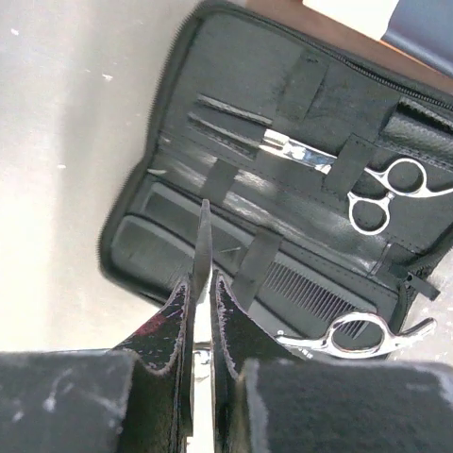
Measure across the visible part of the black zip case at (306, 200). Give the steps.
Physical size ~ 21.9 cm
Edges: (147, 133), (442, 257)
Size in the image = sqrt((442 - 147)**2 + (257 - 133)**2) = 320 px
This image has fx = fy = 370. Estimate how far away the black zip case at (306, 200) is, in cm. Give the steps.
Distance from the camera = focal length * physical size / size in the image = 370 * 21.9 / 320 = 25.3 cm
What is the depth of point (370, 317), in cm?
25.8
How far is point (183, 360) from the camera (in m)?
0.07
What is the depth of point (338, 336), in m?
0.27
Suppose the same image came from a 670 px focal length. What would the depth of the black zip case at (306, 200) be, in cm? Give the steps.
Distance from the camera = focal length * physical size / size in the image = 670 * 21.9 / 320 = 45.9 cm
